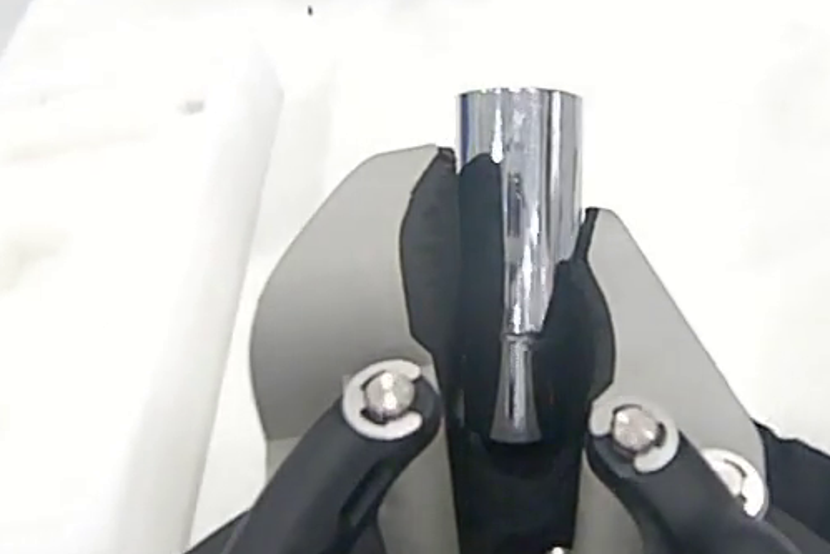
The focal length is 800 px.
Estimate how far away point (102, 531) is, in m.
0.263
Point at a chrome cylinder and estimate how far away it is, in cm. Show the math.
Location: (521, 142)
Opposite edges: (519, 90), (519, 441)
Span in pixels = 441 − 90 = 351 px
True span ≈ 5.4 cm
Depth = focal length × true span / span in pixels = 800 × 5.4 / 351 = 12.3 cm
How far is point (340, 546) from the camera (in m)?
0.076
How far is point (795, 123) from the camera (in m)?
0.388
